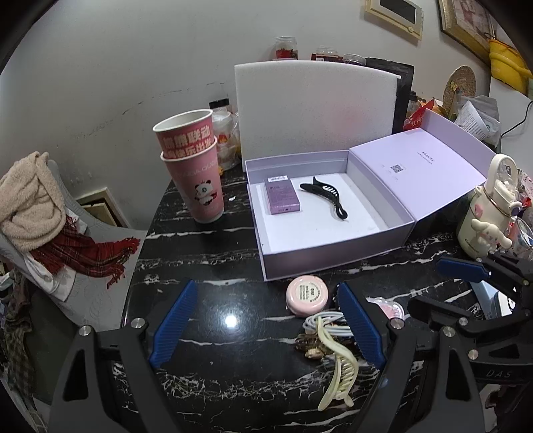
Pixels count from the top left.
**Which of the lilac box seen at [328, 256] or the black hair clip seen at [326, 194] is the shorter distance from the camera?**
Should be the lilac box.

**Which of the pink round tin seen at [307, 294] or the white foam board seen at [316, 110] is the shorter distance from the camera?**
Should be the pink round tin.

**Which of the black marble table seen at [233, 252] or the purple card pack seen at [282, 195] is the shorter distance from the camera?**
Should be the black marble table.

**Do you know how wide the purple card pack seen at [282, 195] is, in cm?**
Maybe 5.1 centimeters.

